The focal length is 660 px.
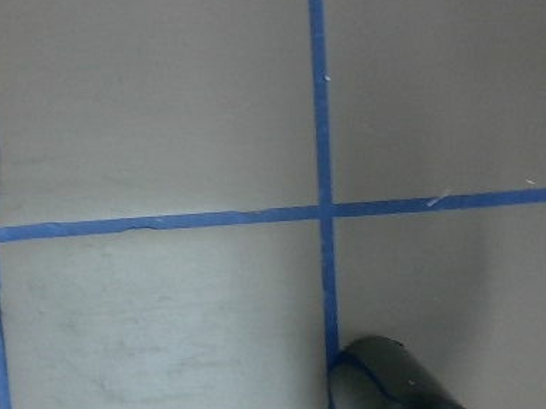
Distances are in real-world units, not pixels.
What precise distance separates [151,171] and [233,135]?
0.06 meters

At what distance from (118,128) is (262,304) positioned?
16.1 cm

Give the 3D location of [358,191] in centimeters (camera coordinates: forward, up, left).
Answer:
(47.3, 0.9, -6.1)

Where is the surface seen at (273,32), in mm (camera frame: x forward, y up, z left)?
(468, 118, 0)

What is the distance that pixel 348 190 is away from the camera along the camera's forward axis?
473 millimetres

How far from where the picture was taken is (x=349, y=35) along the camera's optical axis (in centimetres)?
46.9

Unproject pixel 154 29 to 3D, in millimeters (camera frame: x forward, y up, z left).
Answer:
(467, 120, 82)

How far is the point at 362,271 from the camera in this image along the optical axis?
476 millimetres

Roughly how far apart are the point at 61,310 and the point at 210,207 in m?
0.13

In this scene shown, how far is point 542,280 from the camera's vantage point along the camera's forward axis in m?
0.48

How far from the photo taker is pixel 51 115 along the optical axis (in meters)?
0.47

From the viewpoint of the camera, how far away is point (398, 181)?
0.47 m

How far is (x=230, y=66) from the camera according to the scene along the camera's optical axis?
1.539ft

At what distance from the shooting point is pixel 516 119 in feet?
1.55

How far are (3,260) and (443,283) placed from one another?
12.43 inches

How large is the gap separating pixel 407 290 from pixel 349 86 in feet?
0.49

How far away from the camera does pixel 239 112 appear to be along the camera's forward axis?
47.0 centimetres

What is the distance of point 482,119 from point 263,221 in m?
0.17
